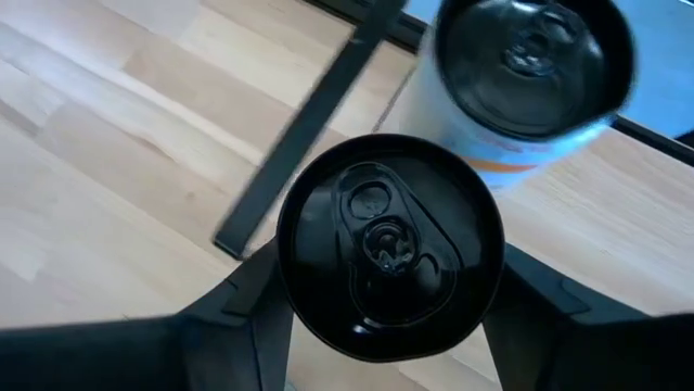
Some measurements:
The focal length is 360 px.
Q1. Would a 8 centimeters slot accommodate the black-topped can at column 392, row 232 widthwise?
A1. Yes.

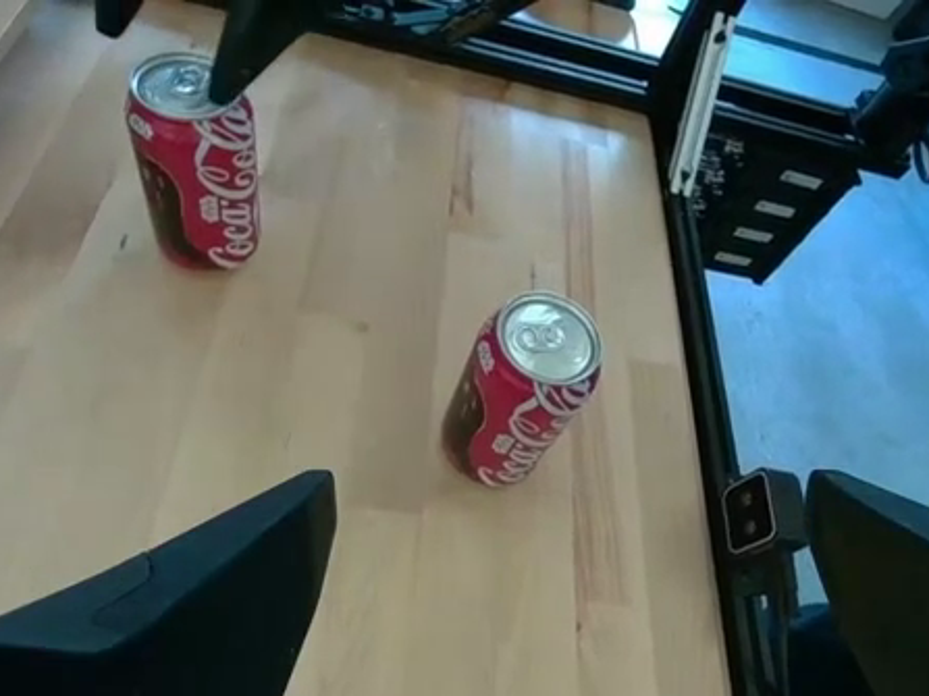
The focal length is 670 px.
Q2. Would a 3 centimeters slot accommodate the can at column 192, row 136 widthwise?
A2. No.

